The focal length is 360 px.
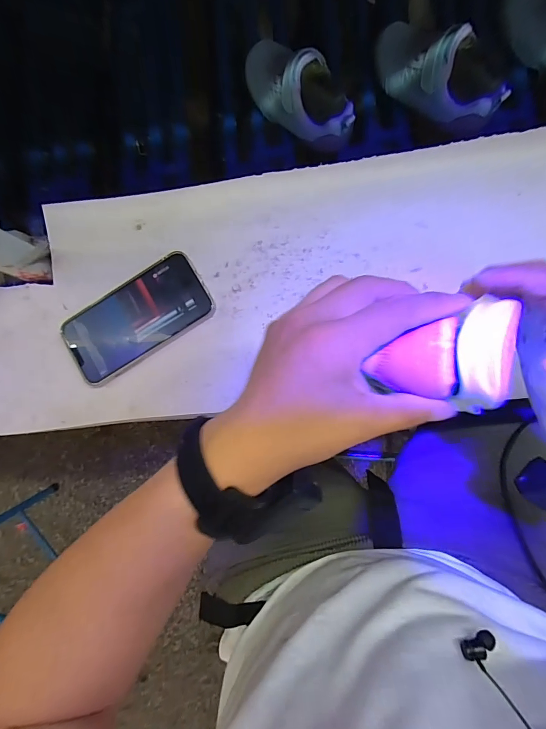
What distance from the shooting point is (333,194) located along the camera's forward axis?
38.2cm

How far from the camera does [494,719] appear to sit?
0.209 metres

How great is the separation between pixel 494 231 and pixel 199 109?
16.09 inches

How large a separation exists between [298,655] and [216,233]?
39.3 cm

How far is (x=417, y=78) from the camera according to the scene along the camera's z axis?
0.406 meters

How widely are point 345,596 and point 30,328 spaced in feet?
1.395

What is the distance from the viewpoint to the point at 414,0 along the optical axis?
0.451 m

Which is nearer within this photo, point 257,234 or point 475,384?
point 475,384

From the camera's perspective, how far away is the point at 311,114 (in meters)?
0.416

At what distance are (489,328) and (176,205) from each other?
0.341m

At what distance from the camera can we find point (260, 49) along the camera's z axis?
440mm

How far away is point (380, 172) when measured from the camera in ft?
1.247

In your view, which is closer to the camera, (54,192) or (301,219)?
(301,219)

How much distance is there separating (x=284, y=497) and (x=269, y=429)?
6.5 cm

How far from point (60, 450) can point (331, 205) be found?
3.846 feet

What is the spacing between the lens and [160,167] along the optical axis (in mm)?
490

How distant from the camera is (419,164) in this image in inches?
14.78

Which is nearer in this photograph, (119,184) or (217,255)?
(217,255)

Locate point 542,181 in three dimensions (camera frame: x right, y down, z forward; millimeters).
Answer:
(261, -178, 352)

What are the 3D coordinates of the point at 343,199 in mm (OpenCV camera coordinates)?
(74, -173, 382)

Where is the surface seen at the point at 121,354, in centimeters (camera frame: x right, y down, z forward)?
(-16.2, -1.0, 38.6)

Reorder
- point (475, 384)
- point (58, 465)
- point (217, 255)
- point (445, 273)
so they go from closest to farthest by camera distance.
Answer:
point (475, 384) → point (445, 273) → point (217, 255) → point (58, 465)

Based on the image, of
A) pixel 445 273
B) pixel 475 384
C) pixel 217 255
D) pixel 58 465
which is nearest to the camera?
pixel 475 384
